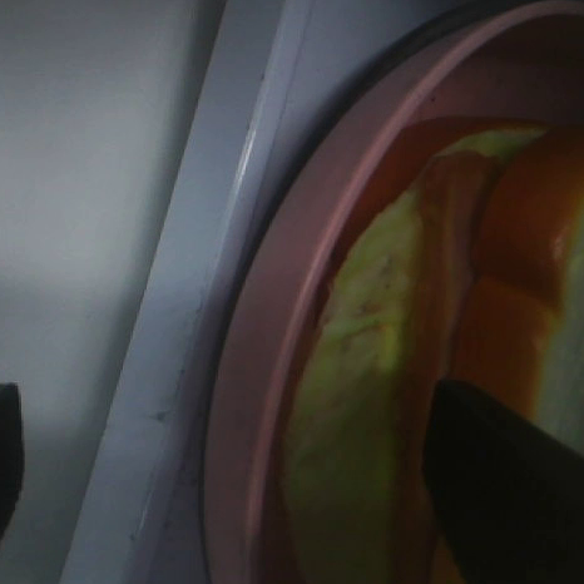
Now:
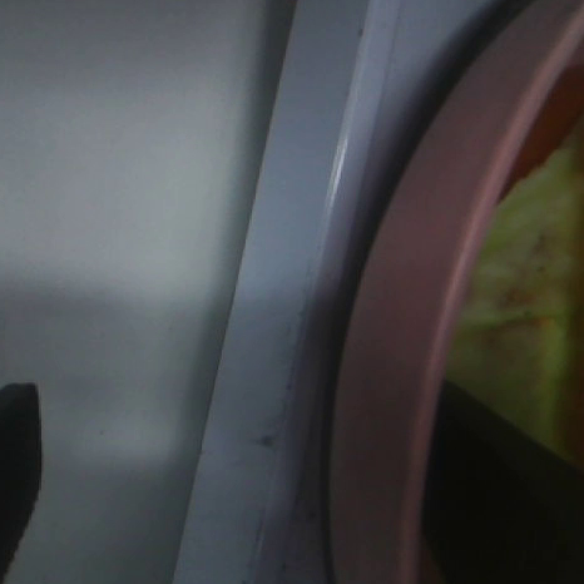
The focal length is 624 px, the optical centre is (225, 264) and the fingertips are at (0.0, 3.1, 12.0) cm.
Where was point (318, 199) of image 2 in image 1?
[219, 215]
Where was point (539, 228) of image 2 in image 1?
[389, 254]
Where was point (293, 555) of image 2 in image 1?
[176, 514]
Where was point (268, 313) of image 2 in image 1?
[171, 305]
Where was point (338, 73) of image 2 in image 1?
[242, 110]
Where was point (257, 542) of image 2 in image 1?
[146, 500]
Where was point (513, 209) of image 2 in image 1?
[372, 237]
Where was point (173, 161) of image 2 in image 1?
[100, 164]
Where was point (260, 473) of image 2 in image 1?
[152, 443]
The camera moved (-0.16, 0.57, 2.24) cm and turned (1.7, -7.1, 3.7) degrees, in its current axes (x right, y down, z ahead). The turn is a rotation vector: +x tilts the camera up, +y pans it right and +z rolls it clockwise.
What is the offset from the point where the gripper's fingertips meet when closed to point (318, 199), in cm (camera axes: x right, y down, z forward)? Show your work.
Match in image 1: (219, 215)
Lens distortion: small
Corrected for the turn = (219, 215) rotated by (-1.7, 7.1, -3.7) degrees = (294, 231)
Shift in y = 231 - 199 = 32 px
Pixels from centre = 231 - 264 = -33 px
Depth = (focal length · move down - pixels from centre · move ahead) / shift = (624 · 0.57 - (-33) · 2.24) / 32 = (355.68 - (-73.92)) / 32 = 429.6 / 32 = 13.4 cm
Right of the camera = (x - centre x) · depth / focal length = (318 - 225) · 13.4 / 624 = 2.0 cm
Down from the camera = (y - centre y) · depth / focal length = (199 - 264) · 13.4 / 624 = -1.4 cm
Offset = (right, down, depth) - fingertips = (2.0, -1.4, 13.4) - (0.0, 3.1, 12.0) = (2.0, -4.5, 1.4) cm
Would closing now pinch that exact spot? no
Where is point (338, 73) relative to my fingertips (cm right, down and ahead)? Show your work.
Match in image 1: (242, 110)
Lens distortion: small
Corrected for the turn = (242, 110) rotated by (-1.7, 7.1, -3.7) degrees = (310, 125)
Shift in y = 125 - 73 = 52 px
Pixels from centre = 125 - 264 = -139 px
Depth = (focal length · move down - pixels from centre · move ahead) / shift = (624 · 0.57 - (-139) · 2.24) / 52 = (355.68 - (-311.36)) / 52 = 667.04 / 52 = 12.8 cm
Right of the camera = (x - centre x) · depth / focal length = (338 - 225) · 12.8 / 624 = 2.3 cm
Down from the camera = (y - centre y) · depth / focal length = (73 - 264) · 12.8 / 624 = -3.9 cm
Offset = (right, down, depth) - fingertips = (2.3, -3.9, 12.8) - (0.0, 3.1, 12.0) = (2.3, -7.0, 0.8) cm
Would closing now pinch that exact spot? no
